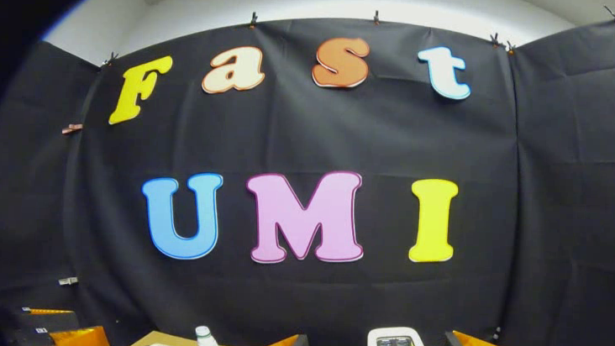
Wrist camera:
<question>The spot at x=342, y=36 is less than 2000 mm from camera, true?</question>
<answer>Yep.</answer>
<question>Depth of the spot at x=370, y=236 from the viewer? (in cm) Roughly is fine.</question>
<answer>84 cm.</answer>
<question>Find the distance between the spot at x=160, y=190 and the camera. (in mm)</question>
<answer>891 mm.</answer>
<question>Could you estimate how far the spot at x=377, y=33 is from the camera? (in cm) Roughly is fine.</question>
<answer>104 cm.</answer>
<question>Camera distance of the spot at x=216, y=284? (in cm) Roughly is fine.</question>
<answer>86 cm.</answer>
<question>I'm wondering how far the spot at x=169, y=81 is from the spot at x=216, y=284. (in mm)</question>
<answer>932 mm.</answer>
